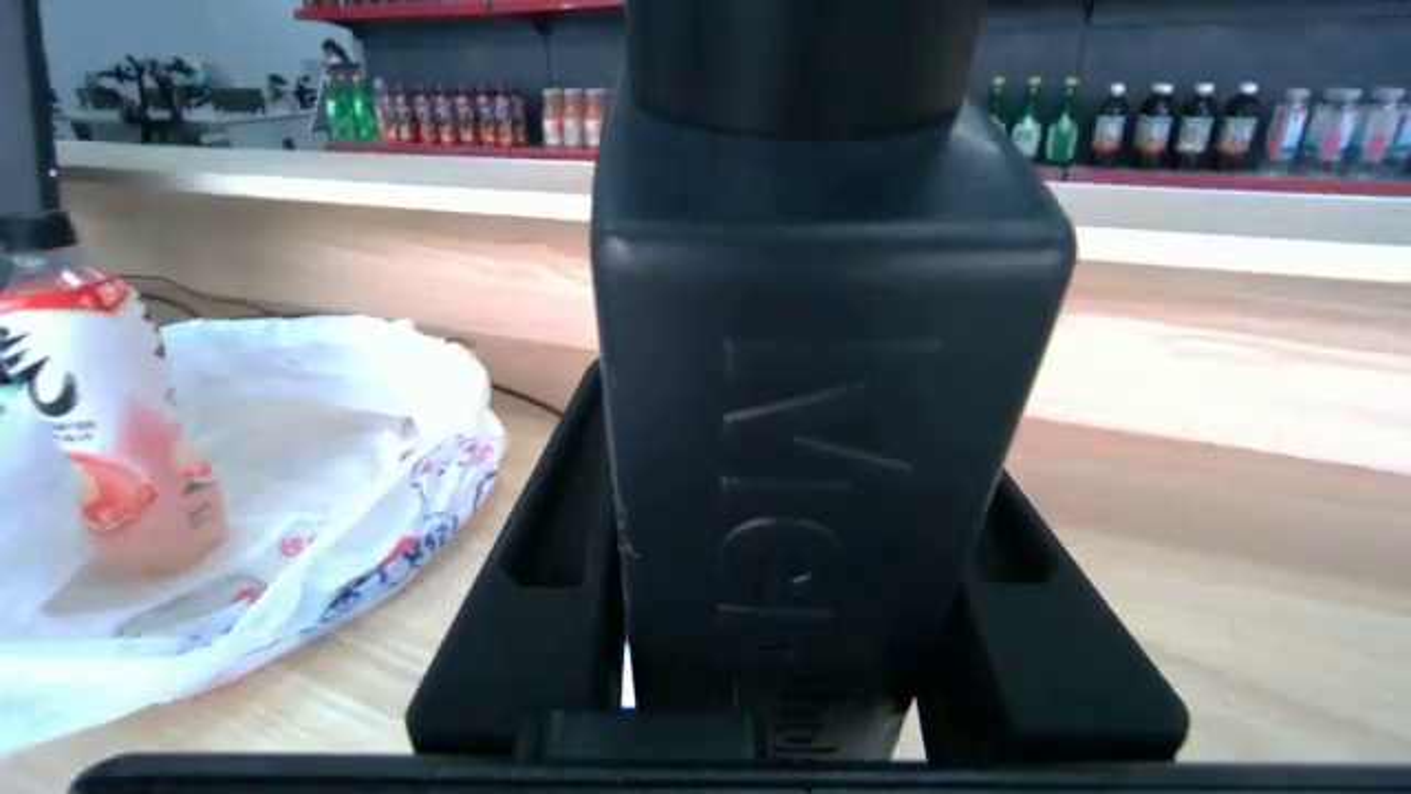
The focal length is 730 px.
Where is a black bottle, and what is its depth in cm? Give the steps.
Location: (1198, 113)
Edge pixels: (1188, 169), (1204, 83)
Size in the image = sqrt((1204 - 1188)^2 + (169 - 83)^2) = 87 px
Real size: about 19.1 cm
Depth = focal length * real size / size in the image = 730 * 19.1 / 87 = 160.3 cm
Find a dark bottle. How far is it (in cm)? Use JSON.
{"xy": [830, 298], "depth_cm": 5.2}
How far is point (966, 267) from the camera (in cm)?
5.1
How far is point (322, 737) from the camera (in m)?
0.33
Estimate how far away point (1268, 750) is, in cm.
31.9
